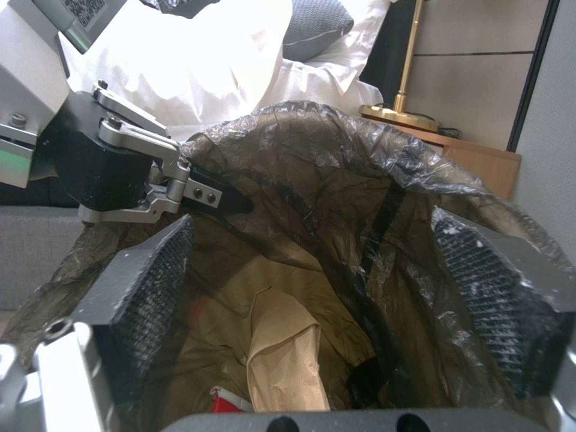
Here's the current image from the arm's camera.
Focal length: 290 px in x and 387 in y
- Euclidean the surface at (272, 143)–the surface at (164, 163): 69 millimeters
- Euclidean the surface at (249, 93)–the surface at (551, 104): 669 millimeters
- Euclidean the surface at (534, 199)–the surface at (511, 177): 60 millimeters
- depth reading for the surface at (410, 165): 168 millimeters
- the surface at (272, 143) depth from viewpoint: 198 millimeters
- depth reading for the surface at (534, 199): 673 millimeters
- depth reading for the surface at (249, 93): 665 millimeters
